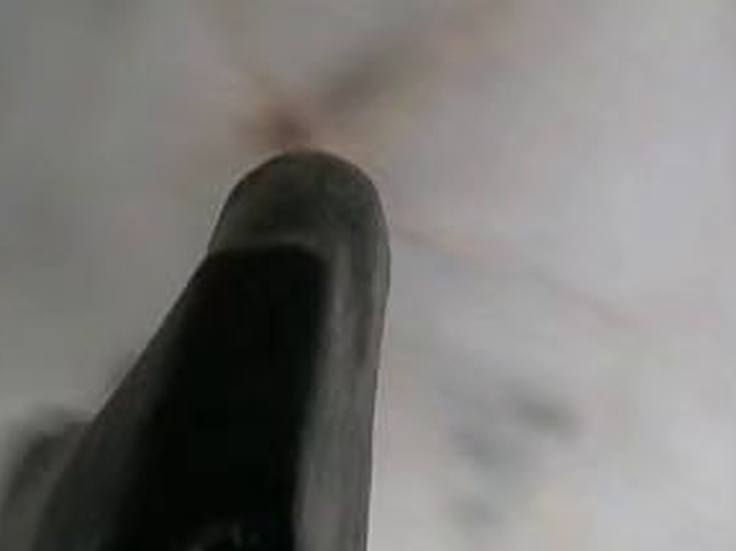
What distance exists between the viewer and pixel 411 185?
66.4 cm

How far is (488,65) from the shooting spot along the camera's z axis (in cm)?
66.5

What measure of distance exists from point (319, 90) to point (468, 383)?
21.4cm

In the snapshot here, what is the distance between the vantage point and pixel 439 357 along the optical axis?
675mm

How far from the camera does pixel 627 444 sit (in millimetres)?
687

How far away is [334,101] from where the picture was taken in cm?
65.9

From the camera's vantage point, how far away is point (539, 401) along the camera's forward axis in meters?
0.681

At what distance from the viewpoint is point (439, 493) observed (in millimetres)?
680

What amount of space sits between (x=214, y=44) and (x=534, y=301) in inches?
10.58

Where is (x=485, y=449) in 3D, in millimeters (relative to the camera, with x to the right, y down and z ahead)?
(78, 112, 681)

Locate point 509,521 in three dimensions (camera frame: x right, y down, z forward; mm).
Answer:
(93, 160, 684)

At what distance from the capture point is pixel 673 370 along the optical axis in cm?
68.6

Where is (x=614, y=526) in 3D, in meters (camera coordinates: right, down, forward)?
(0.165, 0.167, 0.689)

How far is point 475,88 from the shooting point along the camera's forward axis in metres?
0.664
